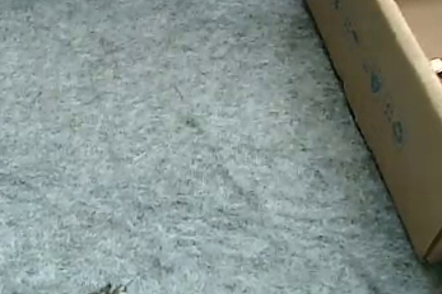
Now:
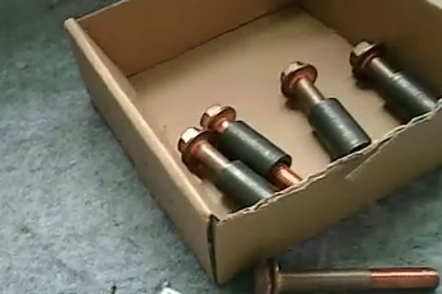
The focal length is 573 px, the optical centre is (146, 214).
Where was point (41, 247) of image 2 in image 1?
[206, 148]
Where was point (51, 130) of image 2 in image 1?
[244, 17]
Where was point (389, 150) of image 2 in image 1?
out of view
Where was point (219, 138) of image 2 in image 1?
out of view
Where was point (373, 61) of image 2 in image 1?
out of view
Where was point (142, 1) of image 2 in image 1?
out of view
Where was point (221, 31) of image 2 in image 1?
out of view
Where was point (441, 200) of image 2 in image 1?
out of view
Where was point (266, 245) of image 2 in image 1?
out of view
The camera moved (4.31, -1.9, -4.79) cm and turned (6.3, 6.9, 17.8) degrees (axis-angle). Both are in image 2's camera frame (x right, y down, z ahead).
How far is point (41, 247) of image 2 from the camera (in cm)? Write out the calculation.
Match in image 1: (206, 148)
Lens distortion: small
With the camera's turn undone = (206, 148) rotated by (-6.3, -6.9, -17.8) degrees = (125, 206)
Disparity in x = 125 − 41 = 84 px
Pixels from centre = 125 − 146 = -21 px
Depth = (focal length × move right − pixels from centre × move ahead) / disparity = (573 × 4.31 − (-21) × (-4.79)) / 84 = (2469.63 − 100.59) / 84 = 2369.04 / 84 = 28.2 cm
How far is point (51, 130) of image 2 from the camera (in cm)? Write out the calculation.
Match in image 1: (244, 17)
Lens distortion: small
With the camera's turn undone = (244, 17) rotated by (-6.3, -6.9, -17.8) degrees = (120, 76)
Disparity in x = 120 − 51 = 69 px
Pixels from centre = 120 − 146 = -26 px
Depth = (focal length × move right − pixels from centre × move ahead) / disparity = (573 × 4.31 − (-26) × (-4.79)) / 69 = (2469.63 − 124.54) / 69 = 2345.09 / 69 = 34.0 cm
